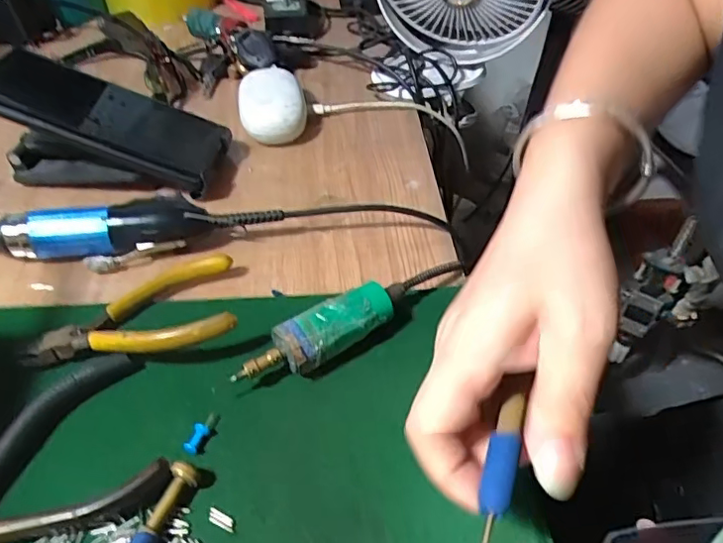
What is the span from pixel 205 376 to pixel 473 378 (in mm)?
166

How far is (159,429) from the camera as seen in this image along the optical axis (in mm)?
282

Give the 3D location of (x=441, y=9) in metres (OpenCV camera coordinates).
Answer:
(0.075, -0.248, 0.527)

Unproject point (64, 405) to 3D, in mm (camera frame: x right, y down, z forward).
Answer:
(-151, 69, 285)

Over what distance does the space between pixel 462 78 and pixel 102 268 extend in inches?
14.62

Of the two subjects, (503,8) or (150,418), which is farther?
(503,8)

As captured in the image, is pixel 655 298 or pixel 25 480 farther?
pixel 655 298

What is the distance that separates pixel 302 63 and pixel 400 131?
6.51 inches

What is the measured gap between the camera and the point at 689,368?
126.0cm

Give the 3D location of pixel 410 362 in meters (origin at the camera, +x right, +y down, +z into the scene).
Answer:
(0.027, 0.050, 0.309)

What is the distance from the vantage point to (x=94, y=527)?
247 millimetres

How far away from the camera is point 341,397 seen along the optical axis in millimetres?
291

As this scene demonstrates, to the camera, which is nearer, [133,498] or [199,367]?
[133,498]

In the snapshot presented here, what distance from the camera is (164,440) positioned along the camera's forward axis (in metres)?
0.28

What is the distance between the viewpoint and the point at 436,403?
0.657ft

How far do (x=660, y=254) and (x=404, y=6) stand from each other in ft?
2.07

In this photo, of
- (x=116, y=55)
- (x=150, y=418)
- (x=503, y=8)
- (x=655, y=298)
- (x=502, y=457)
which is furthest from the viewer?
(x=655, y=298)

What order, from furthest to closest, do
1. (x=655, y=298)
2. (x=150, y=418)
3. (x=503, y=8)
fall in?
(x=655, y=298) → (x=503, y=8) → (x=150, y=418)

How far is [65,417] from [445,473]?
0.652 feet

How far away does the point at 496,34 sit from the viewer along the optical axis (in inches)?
21.20

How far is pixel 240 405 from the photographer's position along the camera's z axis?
0.29m

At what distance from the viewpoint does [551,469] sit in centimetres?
18.6

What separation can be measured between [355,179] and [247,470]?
24.4cm
